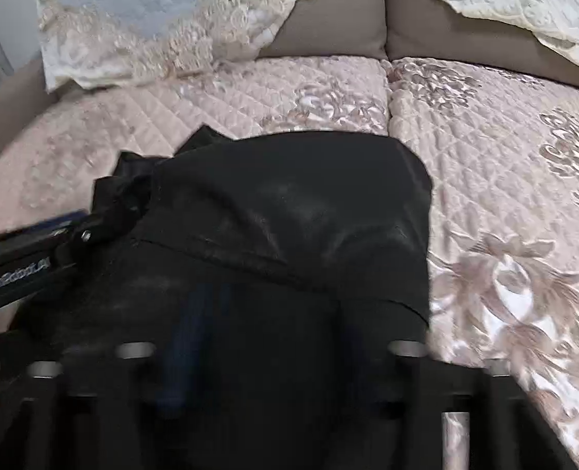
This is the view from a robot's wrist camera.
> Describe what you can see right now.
A black piece of fabric lies on a pinkish quilted, floral-patterned cover, with lace-edged cloth behind it and blurry dark gripper parts in the foreground.
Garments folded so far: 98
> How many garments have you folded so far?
98 garments
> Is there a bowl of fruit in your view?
No, there isn't.
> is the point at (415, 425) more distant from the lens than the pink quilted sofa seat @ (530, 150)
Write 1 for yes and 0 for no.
0
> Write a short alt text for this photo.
Dark fabric laid on a pale quilted cover with a floral pattern, seen from a robot's gripper.
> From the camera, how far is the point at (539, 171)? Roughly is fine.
221 millimetres.
